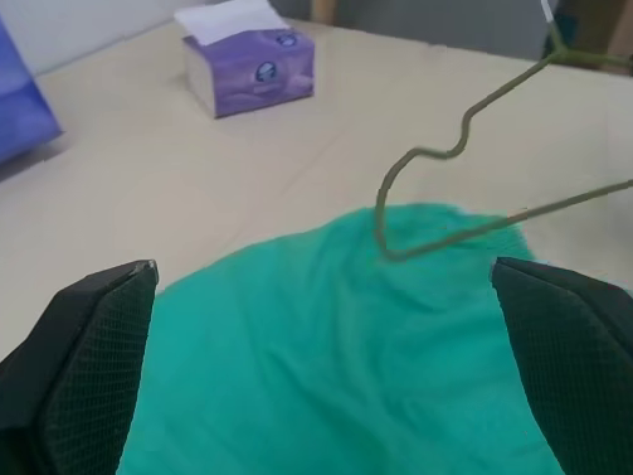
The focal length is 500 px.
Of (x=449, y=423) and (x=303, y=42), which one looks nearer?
(x=449, y=423)

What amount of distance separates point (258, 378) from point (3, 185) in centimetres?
30.8

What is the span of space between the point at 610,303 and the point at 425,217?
279 mm

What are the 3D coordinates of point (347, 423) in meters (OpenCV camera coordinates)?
(0.015, 0.091, 0.243)

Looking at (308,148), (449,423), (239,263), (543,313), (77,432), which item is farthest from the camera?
(308,148)

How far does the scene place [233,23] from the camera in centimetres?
52.4

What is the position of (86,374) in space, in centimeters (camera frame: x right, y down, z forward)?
(-3.2, 1.9, 6.7)

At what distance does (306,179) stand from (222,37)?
20.1cm

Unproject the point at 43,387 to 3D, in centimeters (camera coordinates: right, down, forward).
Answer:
(-3.4, 1.9, 5.9)

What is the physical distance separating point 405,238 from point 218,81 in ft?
0.89

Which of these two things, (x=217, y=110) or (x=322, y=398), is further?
(x=217, y=110)

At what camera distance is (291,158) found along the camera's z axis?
45.3cm

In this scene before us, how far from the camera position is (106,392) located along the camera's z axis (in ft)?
0.24

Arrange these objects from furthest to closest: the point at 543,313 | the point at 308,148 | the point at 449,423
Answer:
1. the point at 308,148
2. the point at 449,423
3. the point at 543,313

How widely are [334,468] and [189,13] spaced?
1.559ft

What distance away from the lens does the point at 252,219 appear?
38.1 cm

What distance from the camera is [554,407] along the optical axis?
0.274ft

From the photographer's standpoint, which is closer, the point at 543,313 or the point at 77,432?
the point at 77,432

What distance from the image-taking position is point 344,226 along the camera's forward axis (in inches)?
13.89

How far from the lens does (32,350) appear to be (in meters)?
0.06

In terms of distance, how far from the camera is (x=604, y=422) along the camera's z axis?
0.07 metres

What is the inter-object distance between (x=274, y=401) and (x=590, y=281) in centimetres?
19.8

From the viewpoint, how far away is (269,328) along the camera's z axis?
0.944ft
